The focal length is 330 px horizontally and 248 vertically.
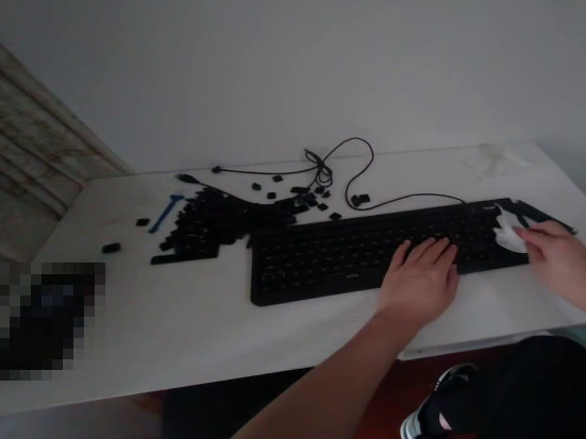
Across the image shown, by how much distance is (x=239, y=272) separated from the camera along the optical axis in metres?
0.518

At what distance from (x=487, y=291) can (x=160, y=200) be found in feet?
1.825

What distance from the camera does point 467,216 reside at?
0.478 metres

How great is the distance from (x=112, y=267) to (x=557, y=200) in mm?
702

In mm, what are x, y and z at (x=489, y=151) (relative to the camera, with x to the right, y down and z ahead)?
(370, -169, 552)

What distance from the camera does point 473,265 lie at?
0.445 meters

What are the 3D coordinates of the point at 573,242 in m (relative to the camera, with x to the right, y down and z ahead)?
(0.322, 0.041, 0.326)

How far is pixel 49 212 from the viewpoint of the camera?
637mm

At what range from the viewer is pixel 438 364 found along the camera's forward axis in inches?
42.05

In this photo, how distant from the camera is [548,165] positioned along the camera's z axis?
1.665 ft

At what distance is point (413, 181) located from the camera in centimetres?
55.6

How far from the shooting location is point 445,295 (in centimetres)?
39.3

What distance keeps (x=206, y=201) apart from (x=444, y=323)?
451 millimetres

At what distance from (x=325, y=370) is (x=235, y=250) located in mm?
266

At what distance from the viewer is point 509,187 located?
19.69 inches

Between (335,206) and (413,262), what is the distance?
0.200 m

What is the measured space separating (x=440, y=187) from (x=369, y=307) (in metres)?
0.284

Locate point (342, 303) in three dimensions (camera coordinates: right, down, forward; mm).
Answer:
(68, 142, 449)
